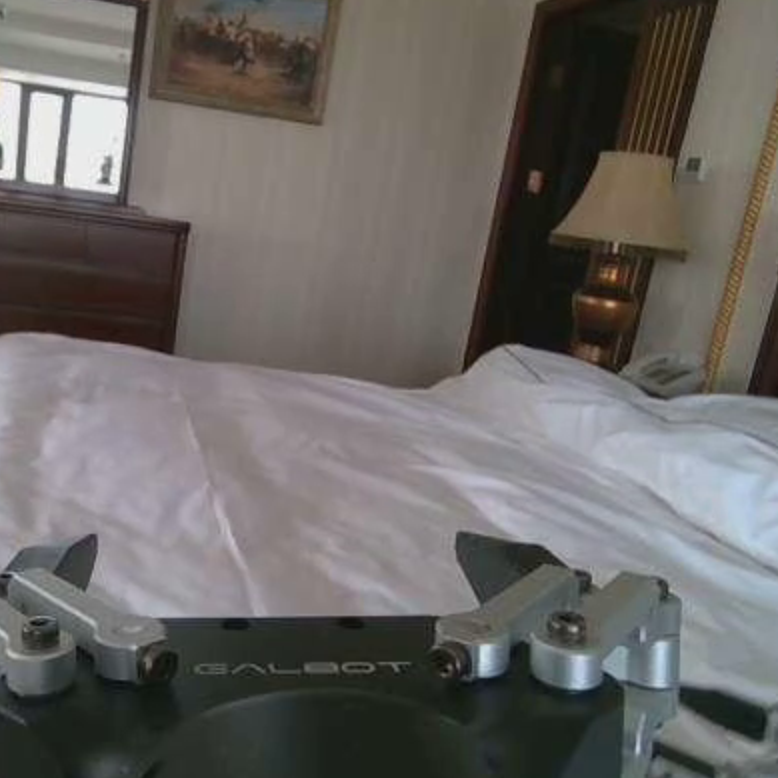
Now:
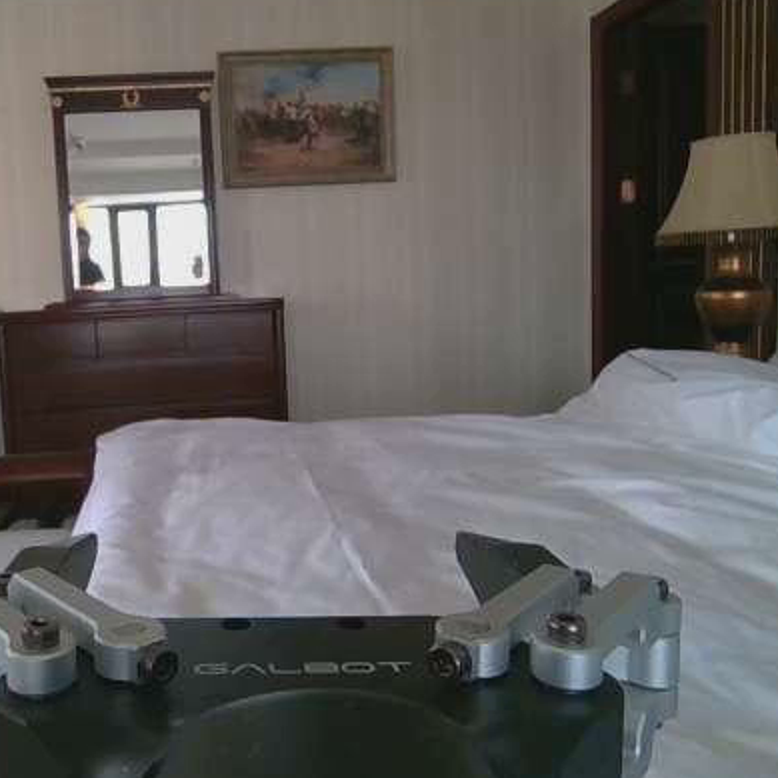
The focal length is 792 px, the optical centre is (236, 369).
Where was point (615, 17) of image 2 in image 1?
[558, 8]
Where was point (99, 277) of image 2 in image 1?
[0, 158]
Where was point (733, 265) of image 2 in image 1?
[611, 274]
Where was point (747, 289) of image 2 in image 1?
[618, 299]
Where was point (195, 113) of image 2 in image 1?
[131, 10]
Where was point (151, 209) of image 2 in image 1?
[67, 96]
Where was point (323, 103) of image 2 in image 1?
[264, 29]
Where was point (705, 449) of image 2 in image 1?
[554, 452]
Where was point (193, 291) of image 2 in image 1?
[99, 197]
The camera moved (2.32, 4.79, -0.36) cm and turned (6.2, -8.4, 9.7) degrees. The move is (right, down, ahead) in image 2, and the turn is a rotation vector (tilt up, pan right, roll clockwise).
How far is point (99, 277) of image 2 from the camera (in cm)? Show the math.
Match in image 1: (0, 158)
Lens distortion: small
With the camera's turn undone = (0, 158) rotated by (-6.2, 8.4, -9.7) degrees = (102, 283)
Shift in y = 283 - 277 = 6 px, too small to triangulate
Depth by eye ~ 356.8 cm
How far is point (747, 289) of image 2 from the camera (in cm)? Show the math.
Match in image 1: (618, 299)
Lens distortion: small
With the camera's turn undone = (618, 299) rotated by (-6.2, 8.4, -9.7) degrees = (757, 304)
Shift in y = 304 - 289 = 15 px
Pixels from centre = 304 - 369 = -65 px
Depth = (focal length * move down - pixels from centre * move ahead) / shift = (792 * 4.79 - (-65) * (-0.36)) / 15 = (3793.68 - 23.4) / 15 = 3770.28 / 15 = 251.4 cm
